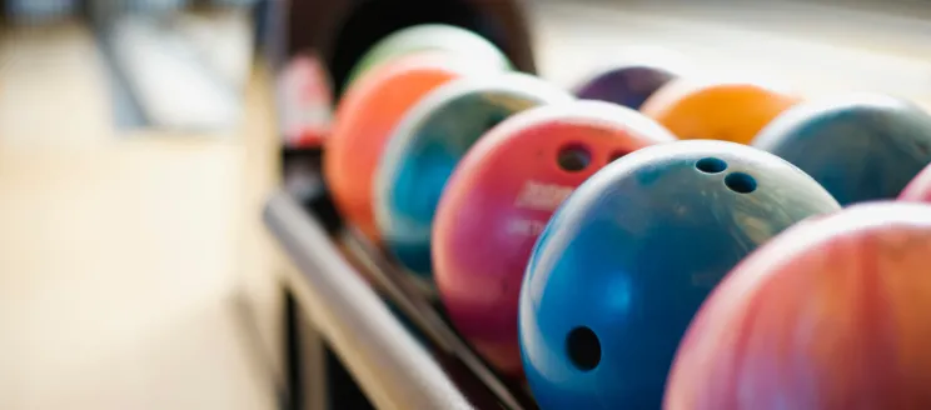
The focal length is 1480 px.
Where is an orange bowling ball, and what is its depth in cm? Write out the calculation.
Position in the image: (378, 124)
Edges: (333, 199), (427, 54)
Apparent size = √((427 - 333)² + (199 - 54)²) = 173 px
Actual size ≈ 20.6 cm
Depth = focal length · actual size / apparent size = 1480 · 20.6 / 173 = 176.2 cm
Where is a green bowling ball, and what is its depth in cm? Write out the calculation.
Position in the image: (429, 45)
Edges: (366, 51), (493, 44)
Apparent size = √((493 - 366)² + (51 - 44)²) = 127 px
Actual size ≈ 16.9 cm
Depth = focal length · actual size / apparent size = 1480 · 16.9 / 127 = 196.9 cm
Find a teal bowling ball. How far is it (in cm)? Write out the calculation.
Position in the image: (441, 153)
Edges: (381, 233), (508, 73)
Apparent size = √((508 - 381)² + (233 - 73)²) = 204 px
Actual size ≈ 21.7 cm
Depth = focal length · actual size / apparent size = 1480 · 21.7 / 204 = 157.4 cm
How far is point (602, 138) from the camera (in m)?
1.369
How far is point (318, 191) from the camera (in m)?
1.909
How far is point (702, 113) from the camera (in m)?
1.501
